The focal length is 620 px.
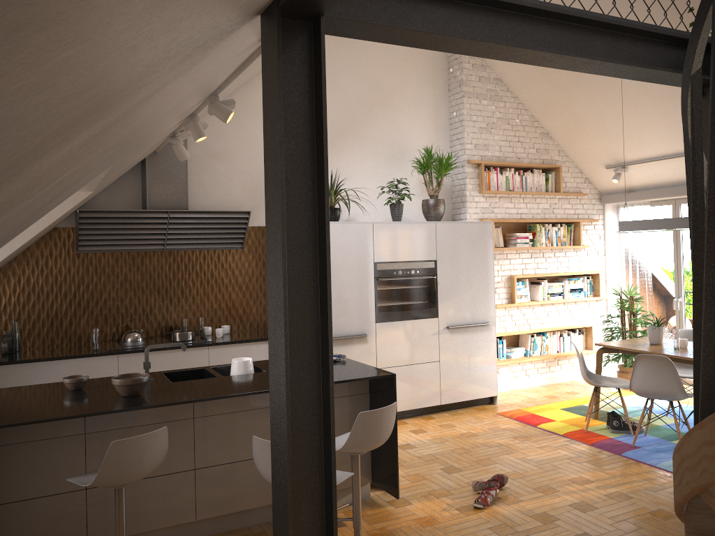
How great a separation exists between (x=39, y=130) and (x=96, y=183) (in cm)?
317

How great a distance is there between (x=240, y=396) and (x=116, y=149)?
1.67 metres

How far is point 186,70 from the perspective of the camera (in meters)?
1.70

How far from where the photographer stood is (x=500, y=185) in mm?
7512

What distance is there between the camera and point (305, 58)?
1.71m

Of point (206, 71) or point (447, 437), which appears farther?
point (447, 437)

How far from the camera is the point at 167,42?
1108 mm

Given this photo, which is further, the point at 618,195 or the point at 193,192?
the point at 618,195

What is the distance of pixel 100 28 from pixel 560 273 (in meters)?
7.63

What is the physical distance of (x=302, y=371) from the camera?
5.53 feet

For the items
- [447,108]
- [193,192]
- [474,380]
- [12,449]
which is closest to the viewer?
[12,449]

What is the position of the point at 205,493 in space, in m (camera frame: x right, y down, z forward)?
(-0.92, 1.53, 3.75)

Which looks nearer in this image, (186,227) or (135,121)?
(135,121)

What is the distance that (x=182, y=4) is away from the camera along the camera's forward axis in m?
0.91

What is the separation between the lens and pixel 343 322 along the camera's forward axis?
233 inches

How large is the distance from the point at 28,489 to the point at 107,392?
622 mm

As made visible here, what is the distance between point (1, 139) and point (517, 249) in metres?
7.02

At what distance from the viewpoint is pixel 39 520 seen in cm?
335

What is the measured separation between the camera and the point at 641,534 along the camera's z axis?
364 centimetres

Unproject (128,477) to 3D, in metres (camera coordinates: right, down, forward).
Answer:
(-1.08, 1.11, 2.92)

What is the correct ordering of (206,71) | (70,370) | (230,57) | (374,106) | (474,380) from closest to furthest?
(206,71) < (230,57) < (70,370) < (474,380) < (374,106)

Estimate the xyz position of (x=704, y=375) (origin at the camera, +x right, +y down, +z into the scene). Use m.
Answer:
(0.92, 0.36, 1.64)

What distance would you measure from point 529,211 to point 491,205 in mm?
604
